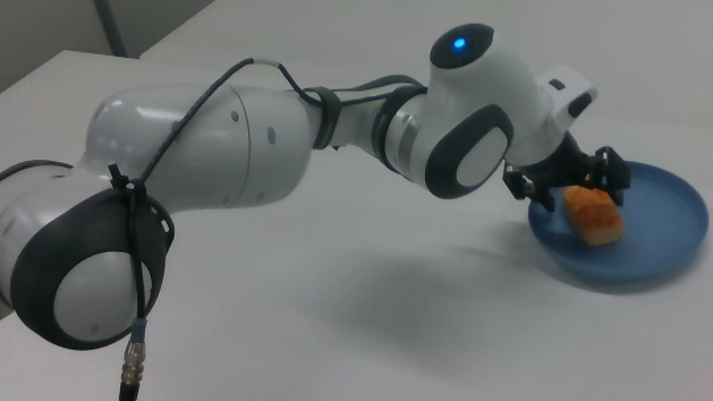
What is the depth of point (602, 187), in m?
0.980
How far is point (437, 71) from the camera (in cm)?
81.1
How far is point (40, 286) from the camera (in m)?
0.541
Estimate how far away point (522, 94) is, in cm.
83.3
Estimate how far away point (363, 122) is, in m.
0.878
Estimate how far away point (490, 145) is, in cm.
81.6
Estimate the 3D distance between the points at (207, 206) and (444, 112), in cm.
26.1
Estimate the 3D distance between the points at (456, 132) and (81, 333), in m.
0.401
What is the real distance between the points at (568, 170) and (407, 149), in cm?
22.2
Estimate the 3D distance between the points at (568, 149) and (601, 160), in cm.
4.7
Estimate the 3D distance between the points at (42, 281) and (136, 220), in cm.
7.4
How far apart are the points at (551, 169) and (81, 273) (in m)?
0.555
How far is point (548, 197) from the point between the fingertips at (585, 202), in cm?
4.8
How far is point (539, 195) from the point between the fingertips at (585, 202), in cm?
6.6
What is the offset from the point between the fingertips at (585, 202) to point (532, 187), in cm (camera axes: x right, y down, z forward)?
-6.9, -1.9, -0.4
